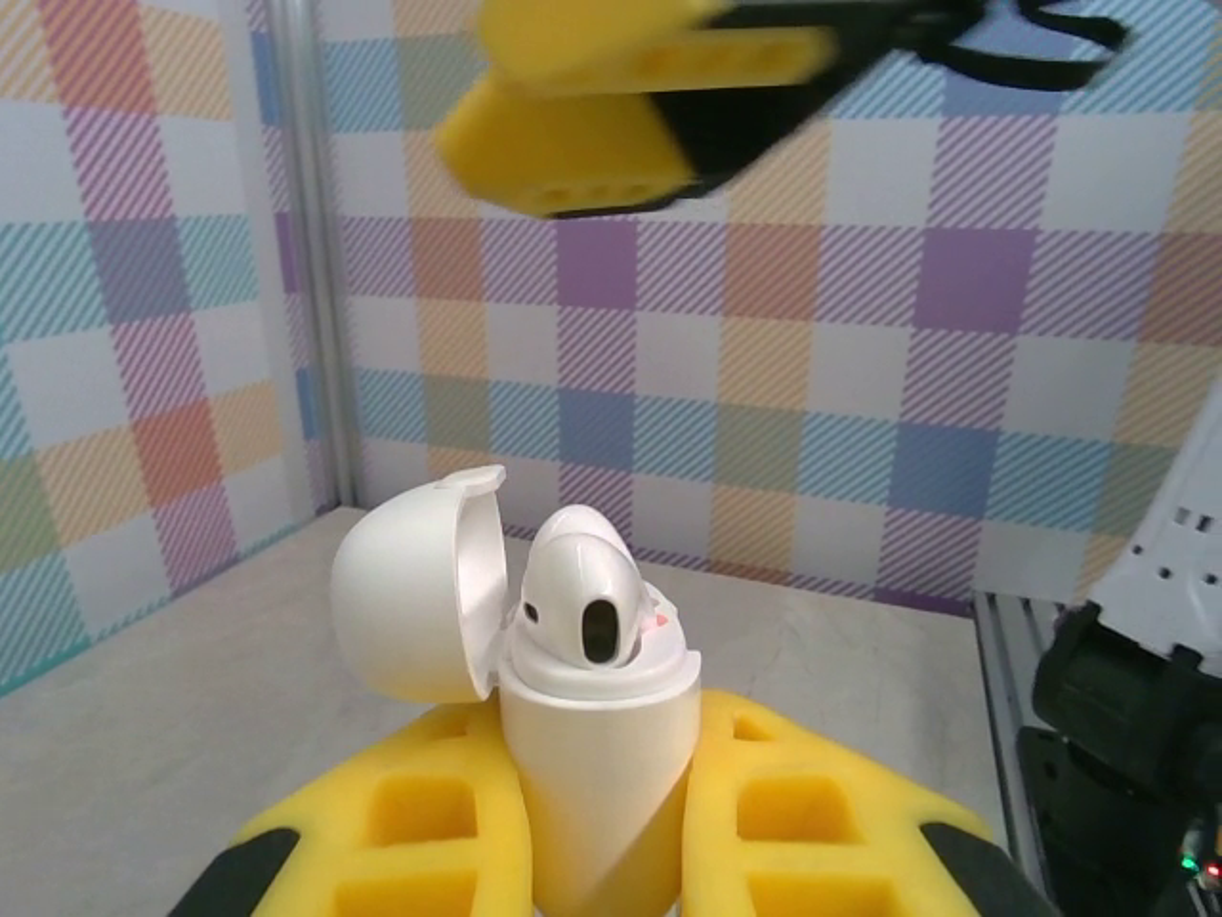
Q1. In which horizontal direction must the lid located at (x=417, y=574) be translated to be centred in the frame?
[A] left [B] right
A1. [B] right

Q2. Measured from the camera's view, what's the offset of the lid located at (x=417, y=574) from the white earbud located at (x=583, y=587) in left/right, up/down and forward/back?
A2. left by 1.5 cm; up by 0.1 cm; back by 0.1 cm

